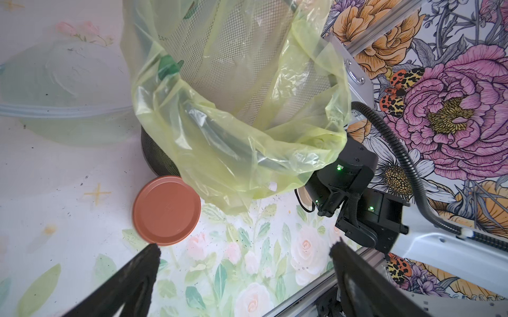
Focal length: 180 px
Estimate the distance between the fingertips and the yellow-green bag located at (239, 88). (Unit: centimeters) 29.5 cm
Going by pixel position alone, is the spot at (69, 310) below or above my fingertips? below
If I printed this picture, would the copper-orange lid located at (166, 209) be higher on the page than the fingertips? yes
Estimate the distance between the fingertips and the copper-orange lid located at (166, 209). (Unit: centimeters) 16.3 cm
